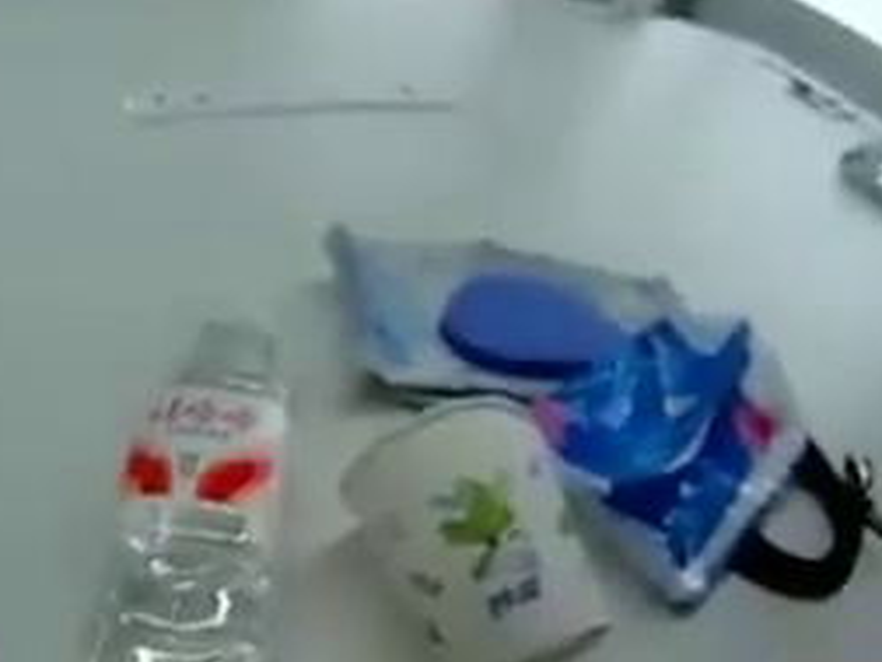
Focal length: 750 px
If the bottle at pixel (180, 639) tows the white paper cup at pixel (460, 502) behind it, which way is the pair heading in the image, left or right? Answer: left
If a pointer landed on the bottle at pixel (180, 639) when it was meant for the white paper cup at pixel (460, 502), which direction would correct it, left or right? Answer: right
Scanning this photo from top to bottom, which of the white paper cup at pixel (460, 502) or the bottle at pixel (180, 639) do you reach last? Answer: the bottle
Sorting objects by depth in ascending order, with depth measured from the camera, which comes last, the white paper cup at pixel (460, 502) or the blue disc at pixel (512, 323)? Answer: the blue disc
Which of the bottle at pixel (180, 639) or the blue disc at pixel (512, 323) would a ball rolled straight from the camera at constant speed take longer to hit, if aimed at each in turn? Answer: the blue disc
